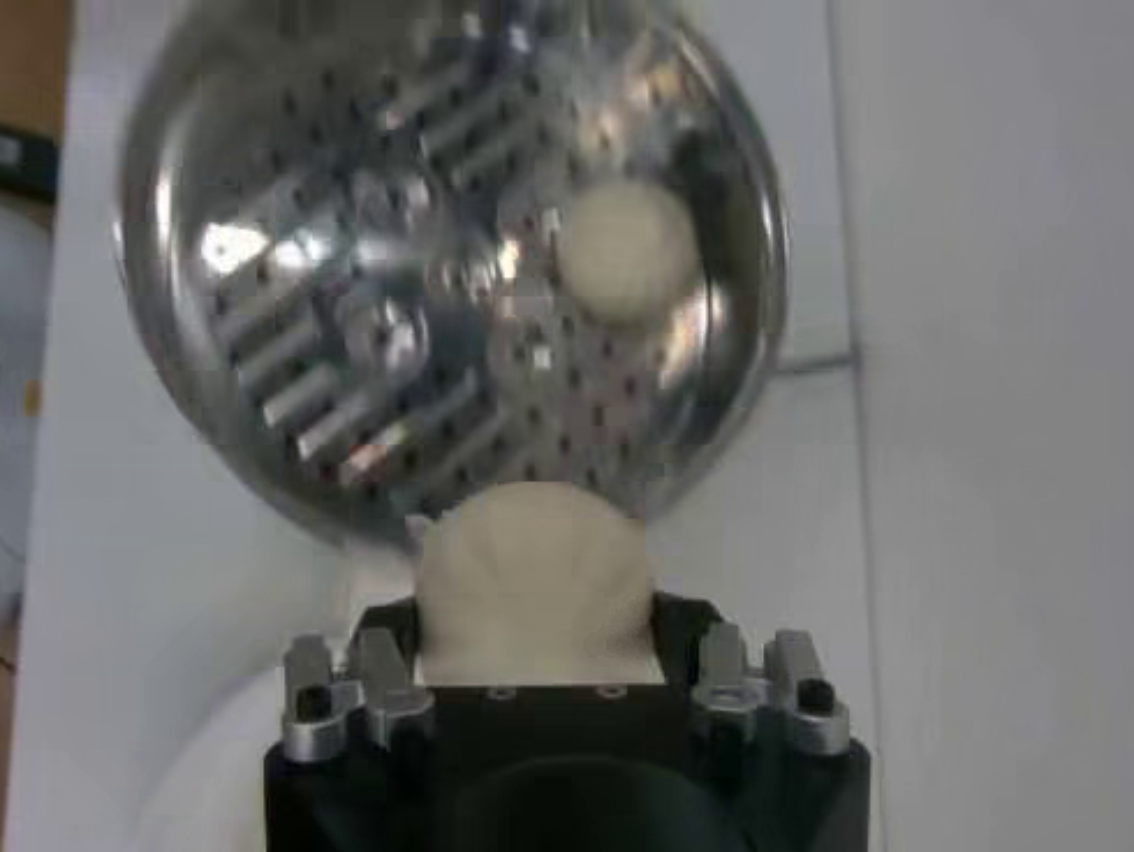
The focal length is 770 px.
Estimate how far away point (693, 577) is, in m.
0.54
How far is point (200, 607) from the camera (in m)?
0.49
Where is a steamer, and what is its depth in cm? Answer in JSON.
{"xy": [336, 348], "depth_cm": 38.0}
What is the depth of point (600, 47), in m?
0.40
